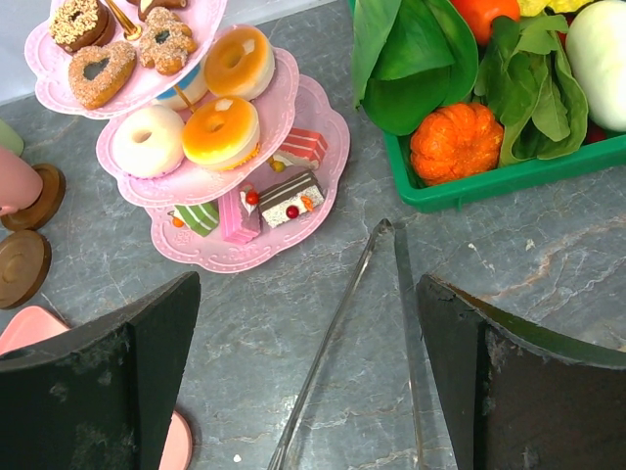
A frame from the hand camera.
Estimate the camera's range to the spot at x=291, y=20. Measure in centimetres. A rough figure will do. 54 cm
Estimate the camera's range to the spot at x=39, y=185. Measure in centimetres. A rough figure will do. 54 cm
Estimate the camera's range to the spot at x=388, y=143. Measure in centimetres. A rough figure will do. 35 cm
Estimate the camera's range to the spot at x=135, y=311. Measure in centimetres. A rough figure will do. 10 cm
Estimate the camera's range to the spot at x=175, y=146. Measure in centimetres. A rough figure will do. 33 cm
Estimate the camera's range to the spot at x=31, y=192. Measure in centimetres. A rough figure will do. 53 cm
